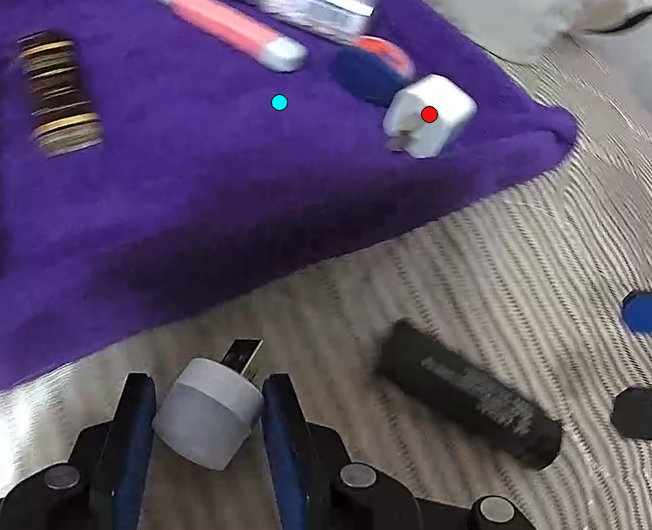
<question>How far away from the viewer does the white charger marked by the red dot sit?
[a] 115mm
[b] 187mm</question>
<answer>[b]</answer>
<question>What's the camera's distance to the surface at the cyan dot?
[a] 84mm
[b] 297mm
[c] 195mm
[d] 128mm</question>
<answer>[c]</answer>
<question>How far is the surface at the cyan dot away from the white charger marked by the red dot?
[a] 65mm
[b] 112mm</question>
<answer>[a]</answer>
